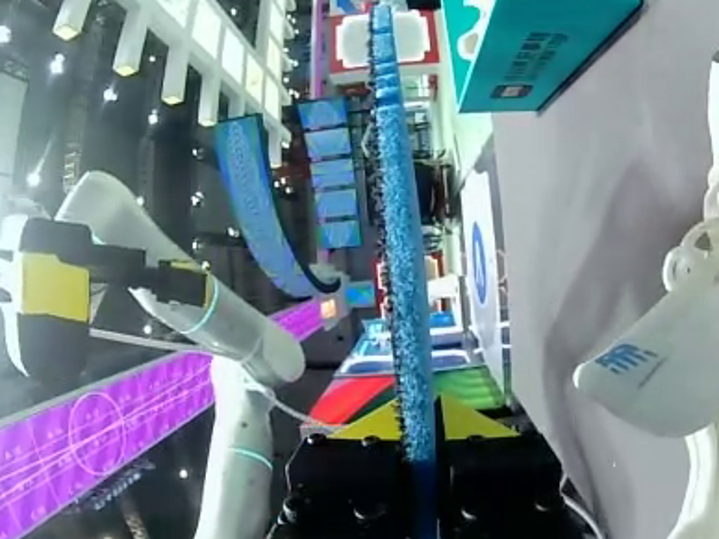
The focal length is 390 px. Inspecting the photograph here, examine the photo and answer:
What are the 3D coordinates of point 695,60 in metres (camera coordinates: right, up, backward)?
(0.242, 0.157, -0.178)

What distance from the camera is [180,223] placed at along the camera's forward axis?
6.587 m

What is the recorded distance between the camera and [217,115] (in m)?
7.279

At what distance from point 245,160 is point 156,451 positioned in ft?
18.060

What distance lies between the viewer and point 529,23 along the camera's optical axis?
0.292m

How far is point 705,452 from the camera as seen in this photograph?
12.6 centimetres

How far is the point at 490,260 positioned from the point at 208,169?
569.4 centimetres

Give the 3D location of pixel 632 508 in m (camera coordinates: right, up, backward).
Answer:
(0.299, -0.286, -0.308)

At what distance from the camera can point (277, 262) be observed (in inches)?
305.23

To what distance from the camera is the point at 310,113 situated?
748.5cm

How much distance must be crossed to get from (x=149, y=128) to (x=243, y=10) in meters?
3.920

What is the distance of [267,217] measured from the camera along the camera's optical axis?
7532 millimetres

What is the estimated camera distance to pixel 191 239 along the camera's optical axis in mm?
6896

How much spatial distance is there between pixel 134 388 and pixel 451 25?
610.9cm

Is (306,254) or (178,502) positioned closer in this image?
(178,502)

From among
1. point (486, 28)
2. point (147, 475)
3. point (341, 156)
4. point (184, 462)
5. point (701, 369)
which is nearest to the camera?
point (701, 369)

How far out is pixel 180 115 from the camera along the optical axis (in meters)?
6.401

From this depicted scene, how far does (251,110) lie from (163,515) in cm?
793.1

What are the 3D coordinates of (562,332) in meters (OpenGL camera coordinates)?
(0.324, -0.105, -0.568)

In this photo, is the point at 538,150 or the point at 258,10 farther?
the point at 258,10

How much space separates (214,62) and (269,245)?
3.863 meters

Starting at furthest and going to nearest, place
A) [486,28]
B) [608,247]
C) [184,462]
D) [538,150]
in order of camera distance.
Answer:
[184,462]
[538,150]
[608,247]
[486,28]

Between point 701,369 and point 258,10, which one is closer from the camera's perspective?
point 701,369
